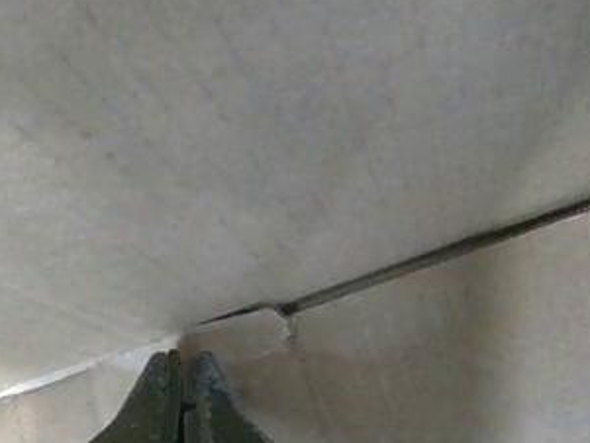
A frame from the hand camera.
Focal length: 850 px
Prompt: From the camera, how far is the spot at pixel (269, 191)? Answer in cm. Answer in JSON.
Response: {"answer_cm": 10.7}

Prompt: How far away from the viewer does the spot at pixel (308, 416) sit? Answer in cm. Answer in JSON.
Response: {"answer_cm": 15.0}

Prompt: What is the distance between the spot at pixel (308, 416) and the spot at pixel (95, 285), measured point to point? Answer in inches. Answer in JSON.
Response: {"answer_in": 2.0}

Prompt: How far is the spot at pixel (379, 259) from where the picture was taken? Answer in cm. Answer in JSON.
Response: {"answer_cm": 14.7}

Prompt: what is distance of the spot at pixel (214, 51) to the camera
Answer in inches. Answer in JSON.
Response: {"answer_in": 3.0}

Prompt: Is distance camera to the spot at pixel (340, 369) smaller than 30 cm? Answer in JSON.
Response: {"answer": true}

